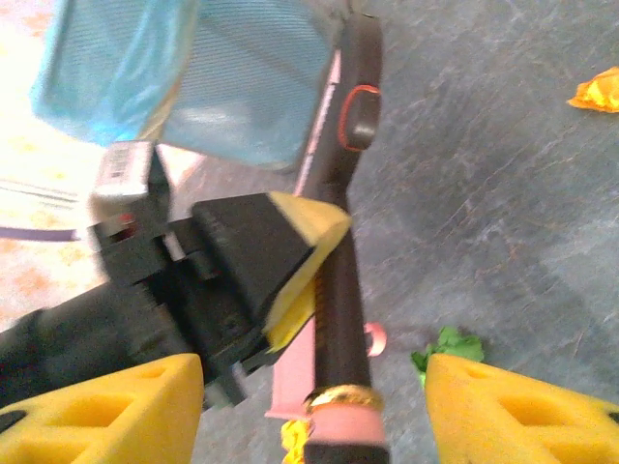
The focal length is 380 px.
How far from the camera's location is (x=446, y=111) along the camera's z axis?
1.110 feet

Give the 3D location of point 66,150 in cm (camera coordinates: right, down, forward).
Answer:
(-48.4, -15.4, 73.4)

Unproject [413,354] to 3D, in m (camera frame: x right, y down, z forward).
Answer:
(0.078, 0.098, 0.295)

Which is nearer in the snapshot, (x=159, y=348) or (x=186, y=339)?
(x=159, y=348)

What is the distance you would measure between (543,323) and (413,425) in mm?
134

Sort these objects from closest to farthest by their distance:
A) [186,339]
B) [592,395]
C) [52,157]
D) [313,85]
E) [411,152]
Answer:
[186,339] < [592,395] < [411,152] < [313,85] < [52,157]

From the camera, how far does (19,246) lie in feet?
2.537

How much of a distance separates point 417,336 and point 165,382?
0.280 m

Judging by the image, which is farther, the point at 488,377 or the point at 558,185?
the point at 558,185

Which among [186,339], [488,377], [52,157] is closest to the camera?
[488,377]

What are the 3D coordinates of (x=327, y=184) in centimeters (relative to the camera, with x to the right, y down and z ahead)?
(0.8, -2.4, 20.6)

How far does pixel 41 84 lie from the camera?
0.296 m

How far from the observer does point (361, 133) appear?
0.179m

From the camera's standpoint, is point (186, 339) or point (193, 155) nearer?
point (186, 339)

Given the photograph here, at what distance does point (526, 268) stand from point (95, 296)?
0.263 m

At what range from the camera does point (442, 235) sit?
0.319 metres

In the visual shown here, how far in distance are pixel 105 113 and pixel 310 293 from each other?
0.271 m

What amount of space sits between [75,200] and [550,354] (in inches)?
37.51

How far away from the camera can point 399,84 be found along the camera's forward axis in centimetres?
38.8

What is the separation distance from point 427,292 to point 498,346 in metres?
0.069

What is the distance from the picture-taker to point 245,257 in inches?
5.72

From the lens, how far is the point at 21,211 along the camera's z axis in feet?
2.622

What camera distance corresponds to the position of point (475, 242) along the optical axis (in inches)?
11.68
